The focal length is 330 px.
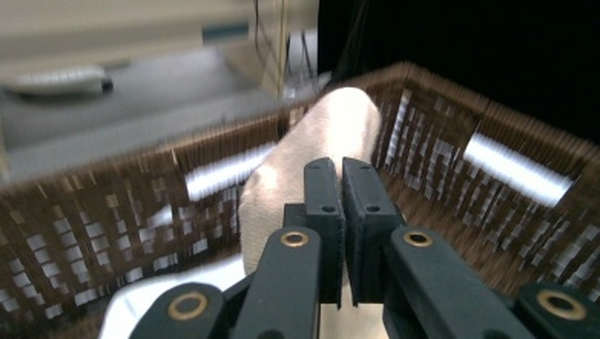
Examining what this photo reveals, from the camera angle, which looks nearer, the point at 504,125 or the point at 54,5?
the point at 504,125

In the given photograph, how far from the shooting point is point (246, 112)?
1.625m

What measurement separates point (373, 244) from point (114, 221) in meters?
0.191

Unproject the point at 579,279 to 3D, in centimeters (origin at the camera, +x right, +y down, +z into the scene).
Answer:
(21.6, 8.5, 25.4)

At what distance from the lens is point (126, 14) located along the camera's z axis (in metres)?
1.167

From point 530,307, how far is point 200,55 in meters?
2.284

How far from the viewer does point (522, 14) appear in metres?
1.015

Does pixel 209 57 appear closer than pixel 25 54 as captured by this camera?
No

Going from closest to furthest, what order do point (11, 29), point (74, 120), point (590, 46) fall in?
point (590, 46) < point (11, 29) < point (74, 120)

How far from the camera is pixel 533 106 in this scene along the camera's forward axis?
1.066m

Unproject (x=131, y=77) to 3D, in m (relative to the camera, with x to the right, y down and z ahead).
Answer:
(-0.926, -0.506, 1.812)

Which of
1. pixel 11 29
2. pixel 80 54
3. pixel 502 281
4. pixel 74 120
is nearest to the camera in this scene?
pixel 502 281

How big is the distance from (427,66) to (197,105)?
1.079 m

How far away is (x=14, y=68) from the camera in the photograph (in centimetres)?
107.3

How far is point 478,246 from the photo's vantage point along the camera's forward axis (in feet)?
1.002

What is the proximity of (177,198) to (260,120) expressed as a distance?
0.267 ft

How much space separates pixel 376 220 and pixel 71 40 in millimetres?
1387

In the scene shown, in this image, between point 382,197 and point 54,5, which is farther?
point 54,5

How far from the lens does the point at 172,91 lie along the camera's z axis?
1733 mm

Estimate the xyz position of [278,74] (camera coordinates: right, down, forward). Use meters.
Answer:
(-0.110, -0.487, 1.695)

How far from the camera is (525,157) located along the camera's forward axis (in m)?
0.260

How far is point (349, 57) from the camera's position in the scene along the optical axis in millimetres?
1449

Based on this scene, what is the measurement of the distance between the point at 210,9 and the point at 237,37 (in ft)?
0.551
